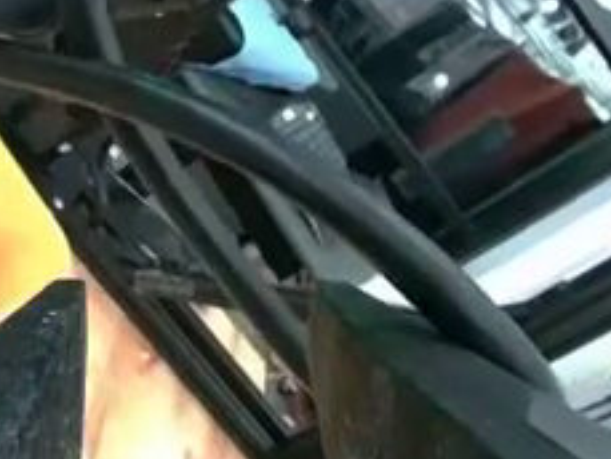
**How much farther into the scene does the point at column 529, row 166 lie than the point at column 177, row 345? [centimetres]**
approximately 322.7 cm

**Please tell me the depth of the point at column 14, row 169 as seen from the camera. [centimetres]**
approximately 50.4 cm

**which one is more distant the point at column 92, row 54 or the point at column 393, row 148**
the point at column 393, row 148

**Estimate depth: the point at column 409, row 412. [centimetres]**
approximately 8.2 cm

